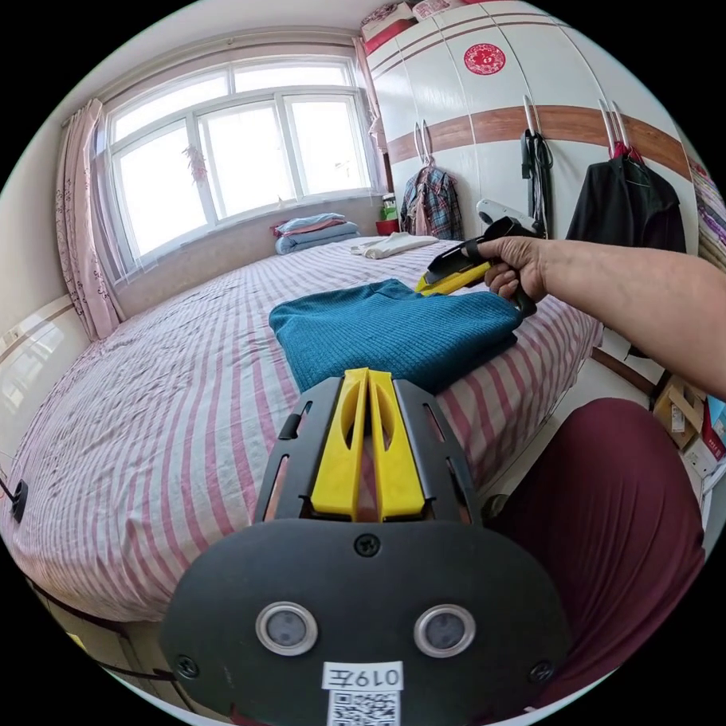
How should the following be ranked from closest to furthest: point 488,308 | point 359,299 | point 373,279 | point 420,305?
point 488,308
point 420,305
point 359,299
point 373,279

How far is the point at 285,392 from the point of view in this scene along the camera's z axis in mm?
287

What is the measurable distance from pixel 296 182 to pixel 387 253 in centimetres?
207.9

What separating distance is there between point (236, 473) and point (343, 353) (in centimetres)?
17.6

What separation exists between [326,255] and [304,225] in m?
0.704

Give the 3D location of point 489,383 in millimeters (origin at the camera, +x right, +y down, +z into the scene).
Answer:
(163, 25, 261)

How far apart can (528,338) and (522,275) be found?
0.120 meters

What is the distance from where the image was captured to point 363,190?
2.356m

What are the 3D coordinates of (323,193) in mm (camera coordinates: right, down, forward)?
(-461, -2039, 2223)

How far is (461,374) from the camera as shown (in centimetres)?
25.2

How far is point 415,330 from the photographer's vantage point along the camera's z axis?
0.276 m

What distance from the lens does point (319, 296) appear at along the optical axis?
19.15 inches

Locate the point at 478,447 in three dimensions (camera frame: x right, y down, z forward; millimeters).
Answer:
(143, 103, 243)

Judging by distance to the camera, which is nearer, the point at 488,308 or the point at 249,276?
the point at 488,308

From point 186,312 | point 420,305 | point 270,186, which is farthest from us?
point 270,186

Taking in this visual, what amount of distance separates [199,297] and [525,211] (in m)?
2.204

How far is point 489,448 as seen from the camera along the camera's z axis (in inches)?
10.13

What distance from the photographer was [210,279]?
1.832m

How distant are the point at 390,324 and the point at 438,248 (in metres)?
0.792

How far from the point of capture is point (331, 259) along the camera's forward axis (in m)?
1.089

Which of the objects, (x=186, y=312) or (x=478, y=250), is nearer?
(x=478, y=250)

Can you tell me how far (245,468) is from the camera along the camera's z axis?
0.197 m

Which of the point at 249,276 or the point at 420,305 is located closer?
the point at 420,305
